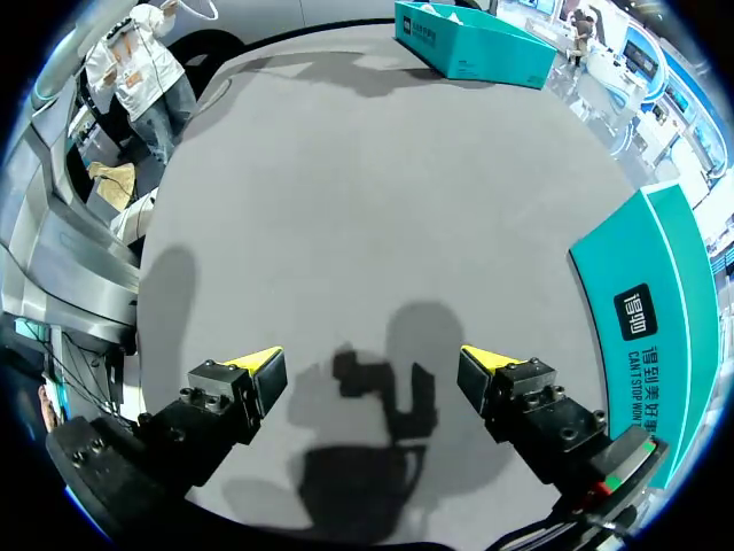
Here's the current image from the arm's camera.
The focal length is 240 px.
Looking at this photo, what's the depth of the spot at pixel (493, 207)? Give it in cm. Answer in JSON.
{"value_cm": 26.4}
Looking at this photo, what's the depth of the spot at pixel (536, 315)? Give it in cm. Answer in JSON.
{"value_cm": 21.5}
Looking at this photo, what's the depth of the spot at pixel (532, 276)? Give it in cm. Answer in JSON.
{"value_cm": 23.1}
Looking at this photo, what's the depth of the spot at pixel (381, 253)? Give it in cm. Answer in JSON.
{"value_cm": 24.9}
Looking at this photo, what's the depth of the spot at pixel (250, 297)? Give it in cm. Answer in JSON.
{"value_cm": 23.7}
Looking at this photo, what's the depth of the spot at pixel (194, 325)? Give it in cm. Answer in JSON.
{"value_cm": 22.6}
